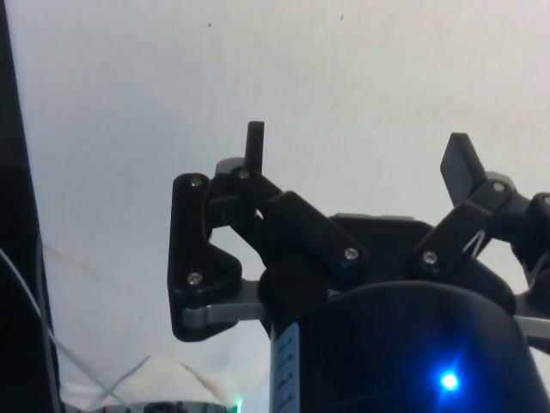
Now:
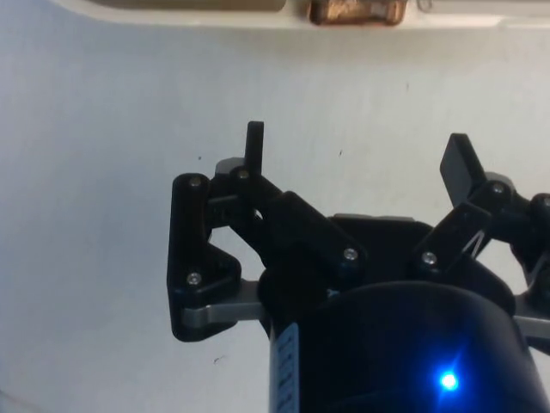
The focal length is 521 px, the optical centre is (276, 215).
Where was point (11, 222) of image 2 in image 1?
[44, 94]
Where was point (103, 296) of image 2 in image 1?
[131, 164]
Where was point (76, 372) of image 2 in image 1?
[112, 233]
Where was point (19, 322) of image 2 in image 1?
[59, 188]
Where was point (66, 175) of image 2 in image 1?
[90, 48]
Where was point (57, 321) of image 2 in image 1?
[92, 187]
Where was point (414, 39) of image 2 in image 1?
out of view
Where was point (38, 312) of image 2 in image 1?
[75, 179]
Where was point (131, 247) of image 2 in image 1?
[152, 117]
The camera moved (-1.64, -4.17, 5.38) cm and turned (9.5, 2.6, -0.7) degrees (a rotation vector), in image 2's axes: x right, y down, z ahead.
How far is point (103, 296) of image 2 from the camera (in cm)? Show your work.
In image 1: (131, 164)
Lens distortion: small
With the camera's turn undone = (131, 164) rotated by (-9.5, -2.6, 0.7) degrees = (106, 249)
Disparity in y = 249 − 296 = -47 px
Pixels from centre = 249 − 215 = 34 px
Depth = (focal length × move down − pixels from centre × move ahead) ÷ disparity = (521 × (-4.17) − 34 × 5.38) ÷ (-47) = (-2172.57 − 182.92) ÷ (-47) = -2355.49 ÷ (-47) = 50.1 cm
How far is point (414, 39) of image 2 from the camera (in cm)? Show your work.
In image 1: out of view, so can't triangulate
Depth by eye ≈ 39.7 cm
